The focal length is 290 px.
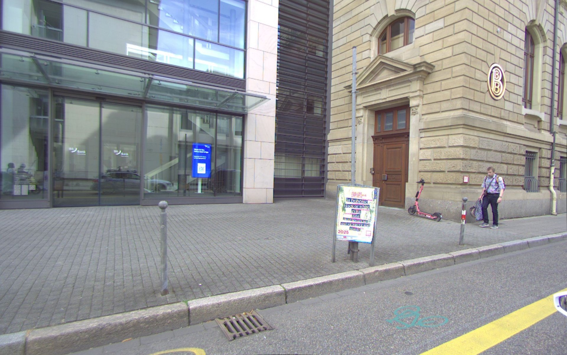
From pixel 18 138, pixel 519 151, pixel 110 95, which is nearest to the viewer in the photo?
pixel 110 95

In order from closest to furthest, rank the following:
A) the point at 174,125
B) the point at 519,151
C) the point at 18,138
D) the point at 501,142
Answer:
the point at 501,142, the point at 519,151, the point at 18,138, the point at 174,125

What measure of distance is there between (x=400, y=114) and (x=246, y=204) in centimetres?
698

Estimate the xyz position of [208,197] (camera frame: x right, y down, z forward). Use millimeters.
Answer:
(-2848, 649, 10785)

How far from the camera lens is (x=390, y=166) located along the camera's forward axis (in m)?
11.9

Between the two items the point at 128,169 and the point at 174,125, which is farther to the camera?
the point at 174,125

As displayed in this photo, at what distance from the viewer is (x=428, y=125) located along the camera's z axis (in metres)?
10.0

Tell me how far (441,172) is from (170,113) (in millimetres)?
25840

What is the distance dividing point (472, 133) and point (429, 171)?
1.76 metres

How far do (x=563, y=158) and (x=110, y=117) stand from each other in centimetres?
3020

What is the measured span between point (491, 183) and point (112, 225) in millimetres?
10214

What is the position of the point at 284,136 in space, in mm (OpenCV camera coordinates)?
(-50, -1905, 13313)

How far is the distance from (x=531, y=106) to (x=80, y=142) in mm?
29228

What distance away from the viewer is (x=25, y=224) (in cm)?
623

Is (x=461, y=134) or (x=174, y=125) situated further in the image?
(x=174, y=125)

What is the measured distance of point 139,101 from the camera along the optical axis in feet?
31.4

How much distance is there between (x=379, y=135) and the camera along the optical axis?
12.3 m

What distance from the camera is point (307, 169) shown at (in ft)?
48.8

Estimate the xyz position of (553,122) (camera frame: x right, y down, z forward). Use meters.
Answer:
(12.23, -2.51, 13.27)

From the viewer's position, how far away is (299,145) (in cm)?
1371

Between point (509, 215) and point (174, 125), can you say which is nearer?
point (509, 215)

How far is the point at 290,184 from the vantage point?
1353 centimetres

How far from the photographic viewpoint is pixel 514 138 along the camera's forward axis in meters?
11.3
